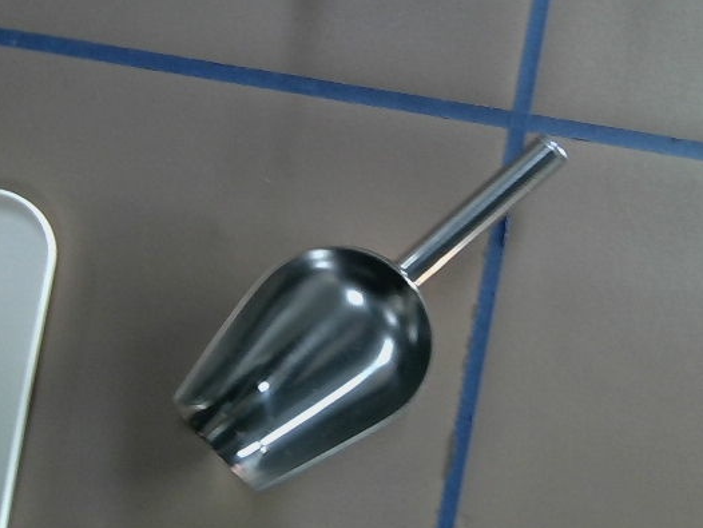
| the spot at x=647, y=31 z distance from camera | 34.8 centimeters. |
| measured depth of the spot at x=493, y=483 | 35.8 centimeters. |
| the spot at x=314, y=4 z distance from camera | 34.3 centimeters. |
| depth to the spot at x=146, y=483 | 35.2 centimeters. |
| the spot at x=274, y=99 distance from viewpoint | 34.4 centimeters. |
| the spot at x=575, y=300 depth | 35.4 centimeters. |
